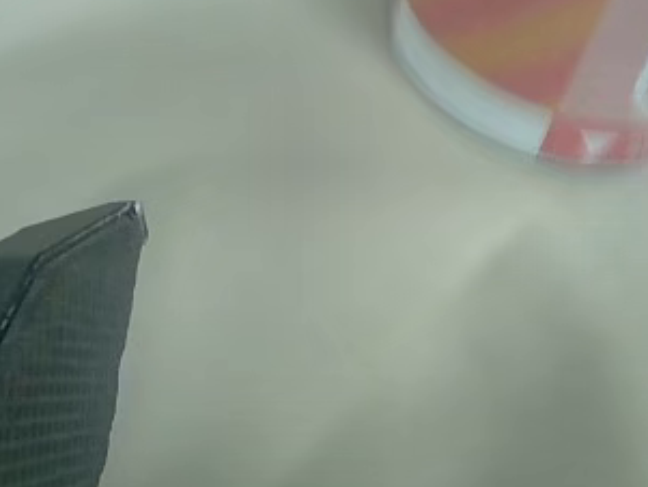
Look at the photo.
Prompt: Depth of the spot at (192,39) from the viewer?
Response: 15.5 cm

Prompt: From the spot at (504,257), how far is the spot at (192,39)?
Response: 6.9 cm

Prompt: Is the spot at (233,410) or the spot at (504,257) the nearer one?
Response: The spot at (233,410)

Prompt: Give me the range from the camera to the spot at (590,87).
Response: 13.9 cm

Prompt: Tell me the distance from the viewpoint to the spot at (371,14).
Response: 17.2 cm

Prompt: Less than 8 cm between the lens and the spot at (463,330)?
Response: No

